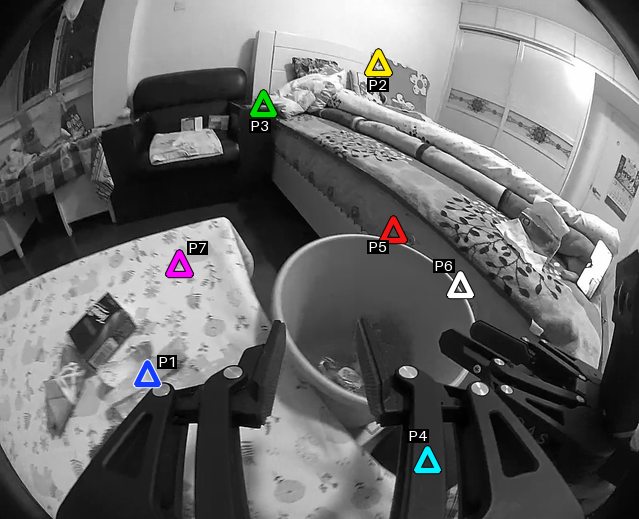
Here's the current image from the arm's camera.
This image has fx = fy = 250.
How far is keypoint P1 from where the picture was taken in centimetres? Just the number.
14.8
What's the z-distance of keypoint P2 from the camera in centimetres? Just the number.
156.6
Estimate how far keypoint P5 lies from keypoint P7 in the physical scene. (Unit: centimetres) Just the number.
53.2
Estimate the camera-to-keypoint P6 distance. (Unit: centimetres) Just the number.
48.3
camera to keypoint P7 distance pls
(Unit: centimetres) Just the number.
27.4
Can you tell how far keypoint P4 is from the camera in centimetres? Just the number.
4.1
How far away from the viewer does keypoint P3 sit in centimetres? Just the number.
116.6
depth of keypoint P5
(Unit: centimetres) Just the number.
64.1
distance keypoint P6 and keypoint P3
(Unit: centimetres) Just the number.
133.7
